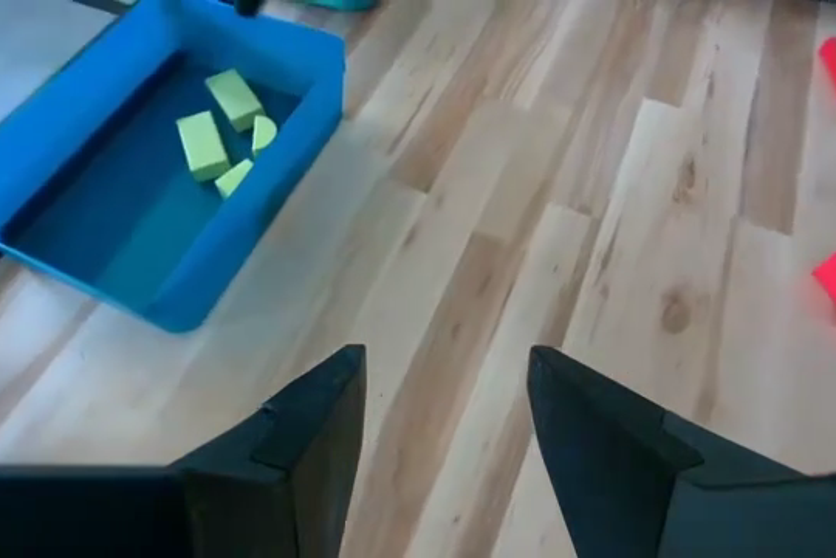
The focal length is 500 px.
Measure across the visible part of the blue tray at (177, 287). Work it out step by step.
Physical size ≈ 19.8 cm
Edges: (57, 72), (271, 221)
Apparent size = √((271 - 57)² + (221 - 72)²) = 261 px
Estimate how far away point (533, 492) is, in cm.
29.6
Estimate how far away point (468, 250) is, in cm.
37.3
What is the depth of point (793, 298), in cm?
34.8
